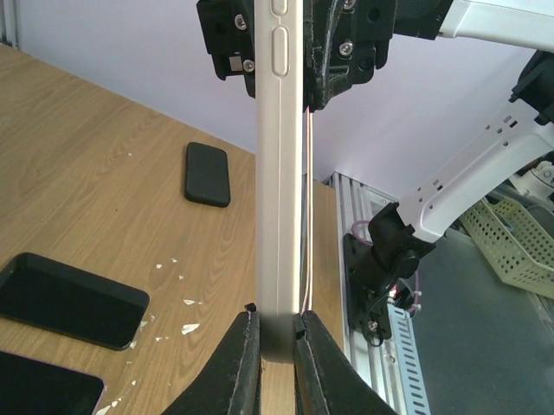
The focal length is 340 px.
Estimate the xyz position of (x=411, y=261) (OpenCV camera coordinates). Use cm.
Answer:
(18.7, 7.0, 46.7)

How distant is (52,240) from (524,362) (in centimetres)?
77.6

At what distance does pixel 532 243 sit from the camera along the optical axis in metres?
0.894

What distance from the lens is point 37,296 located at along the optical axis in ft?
1.120

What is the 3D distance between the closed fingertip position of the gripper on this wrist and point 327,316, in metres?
0.422

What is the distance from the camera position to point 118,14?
627 millimetres

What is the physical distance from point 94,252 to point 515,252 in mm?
823

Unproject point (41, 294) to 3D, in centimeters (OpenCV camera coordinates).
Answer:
(-24.0, 8.5, 34.3)

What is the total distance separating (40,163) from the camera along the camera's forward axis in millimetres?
466

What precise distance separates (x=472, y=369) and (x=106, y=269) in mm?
563

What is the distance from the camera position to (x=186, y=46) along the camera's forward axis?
65.3cm

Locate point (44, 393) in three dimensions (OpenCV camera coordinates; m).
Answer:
(-0.199, 0.158, 0.289)

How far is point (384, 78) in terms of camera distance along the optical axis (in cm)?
65.8

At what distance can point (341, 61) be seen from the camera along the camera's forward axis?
0.551 ft

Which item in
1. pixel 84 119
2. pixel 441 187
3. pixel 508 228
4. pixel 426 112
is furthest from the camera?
pixel 508 228

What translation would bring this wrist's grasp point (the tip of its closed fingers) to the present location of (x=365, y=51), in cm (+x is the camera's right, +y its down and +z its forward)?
(4.7, -11.9, 8.4)

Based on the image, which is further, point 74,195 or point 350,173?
point 350,173

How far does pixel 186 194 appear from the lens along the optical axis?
53.6cm

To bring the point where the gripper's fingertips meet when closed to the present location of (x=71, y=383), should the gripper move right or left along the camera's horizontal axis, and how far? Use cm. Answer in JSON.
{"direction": "left", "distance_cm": 18.5}

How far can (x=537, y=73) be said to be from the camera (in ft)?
1.176

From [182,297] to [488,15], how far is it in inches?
16.37

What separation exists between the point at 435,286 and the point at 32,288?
0.642m

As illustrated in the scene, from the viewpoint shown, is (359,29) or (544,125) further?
(544,125)

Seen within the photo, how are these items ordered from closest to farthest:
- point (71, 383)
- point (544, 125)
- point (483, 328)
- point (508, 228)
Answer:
point (71, 383) < point (544, 125) < point (483, 328) < point (508, 228)

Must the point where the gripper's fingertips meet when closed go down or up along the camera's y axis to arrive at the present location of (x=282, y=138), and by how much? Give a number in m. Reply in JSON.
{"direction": "up", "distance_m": 0.052}

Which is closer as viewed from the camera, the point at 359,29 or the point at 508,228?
the point at 359,29

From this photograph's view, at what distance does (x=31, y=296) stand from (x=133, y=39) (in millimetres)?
526
